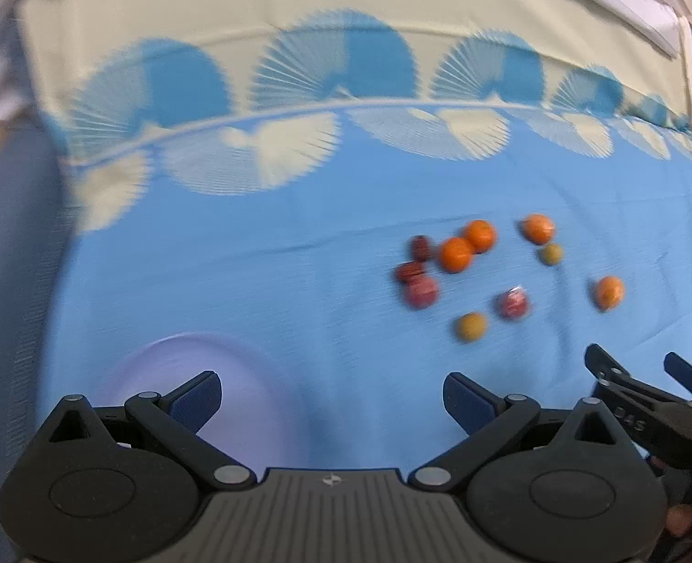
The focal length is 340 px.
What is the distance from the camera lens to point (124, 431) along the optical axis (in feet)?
0.25

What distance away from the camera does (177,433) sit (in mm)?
71

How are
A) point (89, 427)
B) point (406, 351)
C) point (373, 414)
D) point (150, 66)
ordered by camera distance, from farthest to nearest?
1. point (150, 66)
2. point (406, 351)
3. point (373, 414)
4. point (89, 427)

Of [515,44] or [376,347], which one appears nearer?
[376,347]

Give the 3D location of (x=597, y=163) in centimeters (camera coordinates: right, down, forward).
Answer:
(45.9, -21.9, 47.1)

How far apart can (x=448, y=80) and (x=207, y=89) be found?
0.40 meters

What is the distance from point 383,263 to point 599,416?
0.29 m

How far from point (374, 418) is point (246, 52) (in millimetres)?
503

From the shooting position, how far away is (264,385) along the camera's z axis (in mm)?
268

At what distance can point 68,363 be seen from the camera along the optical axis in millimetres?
276

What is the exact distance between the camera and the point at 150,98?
39.8 centimetres

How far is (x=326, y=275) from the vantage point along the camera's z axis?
0.35 m

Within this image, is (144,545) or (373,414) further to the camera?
(373,414)

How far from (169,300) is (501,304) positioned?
347 millimetres

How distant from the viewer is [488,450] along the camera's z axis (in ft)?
0.22

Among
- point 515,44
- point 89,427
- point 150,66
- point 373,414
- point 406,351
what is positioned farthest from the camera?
point 515,44

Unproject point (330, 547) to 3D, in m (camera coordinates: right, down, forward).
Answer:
(-0.002, 0.041, 0.041)

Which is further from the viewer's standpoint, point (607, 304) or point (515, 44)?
point (515, 44)

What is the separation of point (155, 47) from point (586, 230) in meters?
0.66

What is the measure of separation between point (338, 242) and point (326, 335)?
0.11m

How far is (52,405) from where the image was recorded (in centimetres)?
24.2

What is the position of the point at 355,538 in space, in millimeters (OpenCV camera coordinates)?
(2, 41, 43)

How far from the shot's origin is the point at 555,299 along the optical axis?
32.4 centimetres
